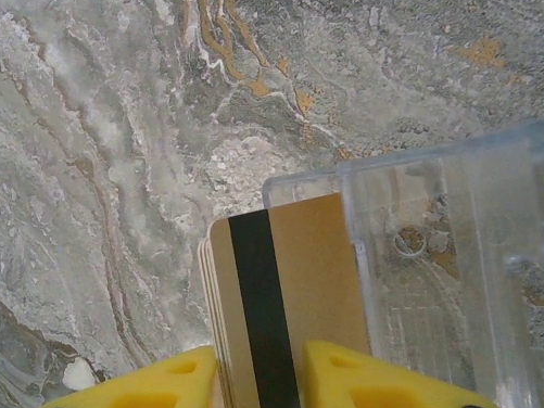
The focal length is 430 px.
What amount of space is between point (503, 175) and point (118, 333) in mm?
145

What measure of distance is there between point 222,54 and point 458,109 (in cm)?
7.3

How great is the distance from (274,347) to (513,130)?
0.258ft

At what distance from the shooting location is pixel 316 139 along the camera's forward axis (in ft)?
0.41

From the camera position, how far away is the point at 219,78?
0.448 feet

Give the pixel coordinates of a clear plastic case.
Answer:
[476,267]

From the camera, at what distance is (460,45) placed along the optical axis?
109 millimetres

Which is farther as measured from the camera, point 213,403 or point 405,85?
point 405,85

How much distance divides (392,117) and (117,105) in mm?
98

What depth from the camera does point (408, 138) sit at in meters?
0.12

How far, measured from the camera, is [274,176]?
0.13 metres

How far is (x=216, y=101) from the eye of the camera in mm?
138

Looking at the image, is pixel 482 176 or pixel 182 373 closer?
pixel 182 373

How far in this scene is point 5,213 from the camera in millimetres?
186

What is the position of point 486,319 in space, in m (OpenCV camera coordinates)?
(0.057, 0.031, 0.113)

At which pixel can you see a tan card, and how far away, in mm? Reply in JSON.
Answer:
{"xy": [290, 267], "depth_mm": 92}

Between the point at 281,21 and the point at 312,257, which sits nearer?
the point at 312,257

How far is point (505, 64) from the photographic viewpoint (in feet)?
0.35

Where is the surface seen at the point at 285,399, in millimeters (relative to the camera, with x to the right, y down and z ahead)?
(3, 41, 88)
